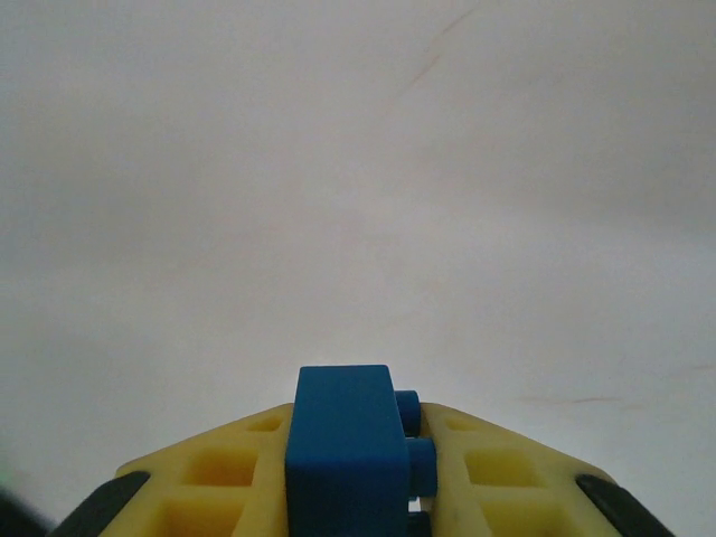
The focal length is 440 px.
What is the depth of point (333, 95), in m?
0.211
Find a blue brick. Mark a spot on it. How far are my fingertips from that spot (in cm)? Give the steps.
Where the fingertips would meet: at (362, 425), depth: about 9.4 cm
Blue brick: at (342, 448), depth: about 7.2 cm
Forward = object depth - fingertip depth = 7.2 - 9.4 = -2.2 cm
Right of the fingertips: about -0.3 cm
Down from the fingertips: about -0.4 cm
Total distance = sqrt(forward^2 + right^2 + down^2) = sqrt((-2.2)^2 + (-0.3)^2 + (-0.4)^2) = 2.3 cm
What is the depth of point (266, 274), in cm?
23.5
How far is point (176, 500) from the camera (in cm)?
5.8
